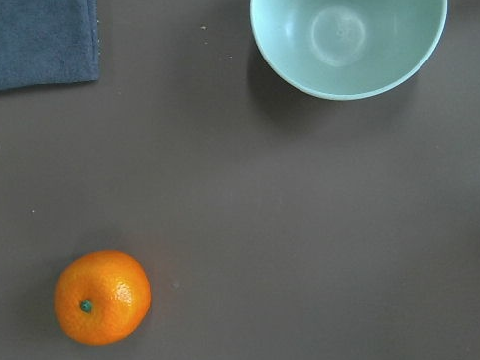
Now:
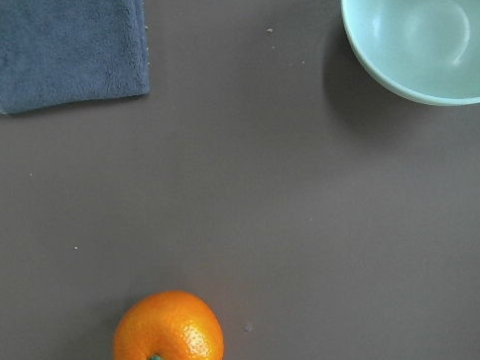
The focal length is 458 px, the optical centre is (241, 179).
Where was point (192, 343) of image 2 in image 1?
[117, 292]
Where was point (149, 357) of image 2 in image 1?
[81, 301]
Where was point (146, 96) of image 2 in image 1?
[96, 82]
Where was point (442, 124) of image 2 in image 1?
[346, 115]
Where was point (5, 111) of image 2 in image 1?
out of view
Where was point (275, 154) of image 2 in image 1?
[203, 136]
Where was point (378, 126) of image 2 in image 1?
[292, 115]
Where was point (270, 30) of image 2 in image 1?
[204, 27]
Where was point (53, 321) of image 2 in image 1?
[12, 273]
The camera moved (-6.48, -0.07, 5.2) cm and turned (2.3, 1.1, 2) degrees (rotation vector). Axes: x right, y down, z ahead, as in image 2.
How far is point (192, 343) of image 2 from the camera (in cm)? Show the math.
Match in image 1: (117, 292)
Lens distortion: small
Corrected for the turn = (117, 292) rotated by (-2.3, -1.1, -2) degrees = (111, 317)
Parallax in x = 111 - 192 = -81 px
Pixels from centre = 111 - 241 = -130 px
Depth = (focal length * move right - pixels from centre * move ahead) / parallax = (458 * (-6.48) - (-130) * 5.2) / (-81) = (-2967.84 - (-676)) / (-81) = -2291.84 / (-81) = 28.3 cm
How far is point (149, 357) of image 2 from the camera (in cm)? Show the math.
Match in image 1: (81, 301)
Lens distortion: small
Corrected for the turn = (81, 301) rotated by (-2.3, -1.1, -2) degrees = (74, 328)
Parallax in x = 74 - 149 = -75 px
Pixels from centre = 74 - 241 = -167 px
Depth = (focal length * move right - pixels from centre * move ahead) / parallax = (458 * (-6.48) - (-167) * 5.2) / (-75) = (-2967.84 - (-868.4)) / (-75) = -2099.44 / (-75) = 28.0 cm
